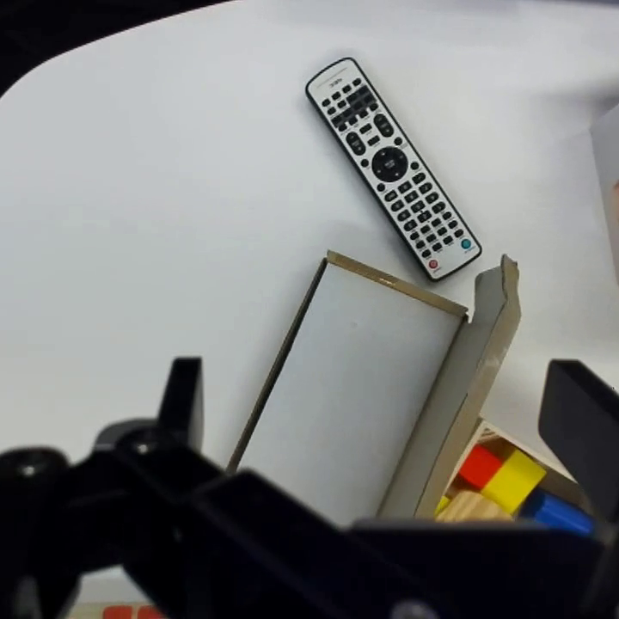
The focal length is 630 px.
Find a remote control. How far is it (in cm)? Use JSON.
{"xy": [345, 97], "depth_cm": 54.0}
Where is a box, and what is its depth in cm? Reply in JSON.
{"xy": [387, 364], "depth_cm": 50.0}
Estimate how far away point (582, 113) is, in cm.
53.4
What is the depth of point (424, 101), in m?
0.551
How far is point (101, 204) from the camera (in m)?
0.588
